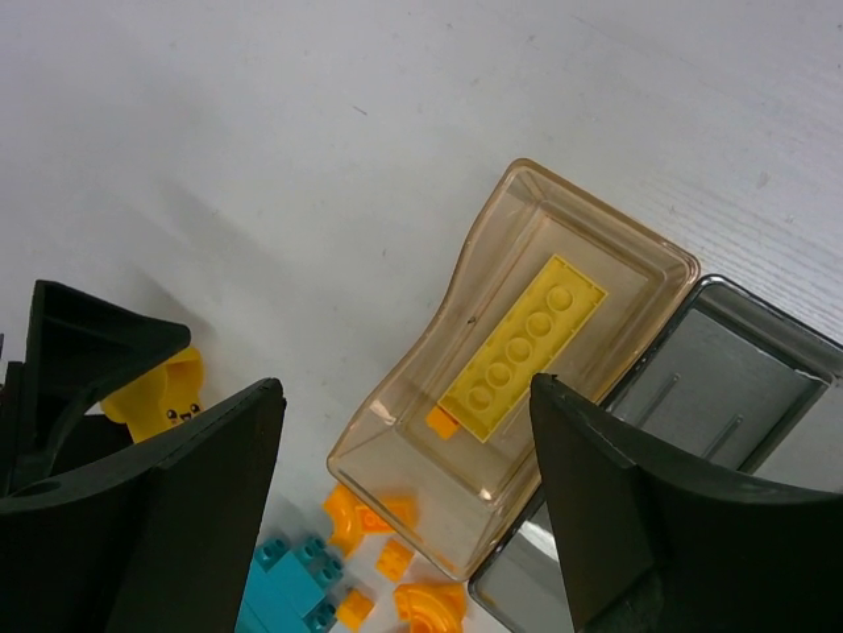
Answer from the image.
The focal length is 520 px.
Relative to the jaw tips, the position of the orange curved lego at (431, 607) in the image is lower.
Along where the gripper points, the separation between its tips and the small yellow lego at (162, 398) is 0.089 meters.
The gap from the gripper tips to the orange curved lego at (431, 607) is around 0.186 meters.
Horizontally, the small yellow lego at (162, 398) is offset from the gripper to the left.
